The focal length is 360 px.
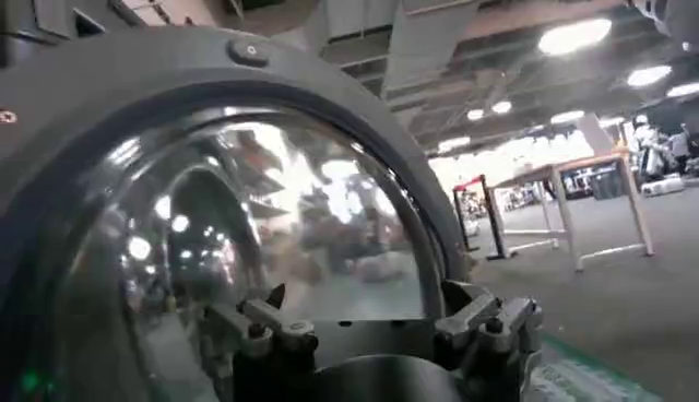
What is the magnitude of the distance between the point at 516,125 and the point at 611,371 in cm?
649.9

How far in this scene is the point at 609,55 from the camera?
641.7 cm

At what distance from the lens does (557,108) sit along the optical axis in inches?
266.93

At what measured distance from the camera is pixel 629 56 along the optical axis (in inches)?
250.37

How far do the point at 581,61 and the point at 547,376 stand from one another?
715.8cm

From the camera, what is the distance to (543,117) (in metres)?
6.790

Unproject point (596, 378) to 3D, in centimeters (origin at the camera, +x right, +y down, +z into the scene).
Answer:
(76.4, 53.6, 110.8)

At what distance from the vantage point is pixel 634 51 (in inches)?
249.90

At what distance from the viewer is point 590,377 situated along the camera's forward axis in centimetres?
112.4

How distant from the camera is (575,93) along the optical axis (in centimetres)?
675.0

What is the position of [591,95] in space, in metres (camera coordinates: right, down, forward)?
(4.528, -2.068, 6.719)

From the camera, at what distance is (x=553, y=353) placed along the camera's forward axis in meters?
1.359

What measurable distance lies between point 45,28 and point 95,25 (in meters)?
0.081

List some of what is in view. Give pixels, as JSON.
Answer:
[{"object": "door", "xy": [131, 120]}]
